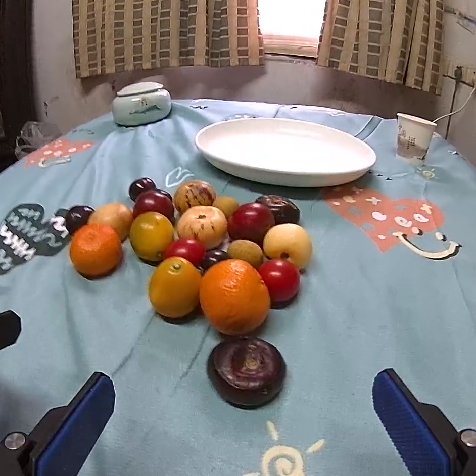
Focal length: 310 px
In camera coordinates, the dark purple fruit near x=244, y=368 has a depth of 16.2 cm.
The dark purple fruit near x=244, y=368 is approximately 4.2 cm in width.
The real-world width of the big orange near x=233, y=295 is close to 4.0 cm.
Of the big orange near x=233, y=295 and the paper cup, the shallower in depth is the big orange.
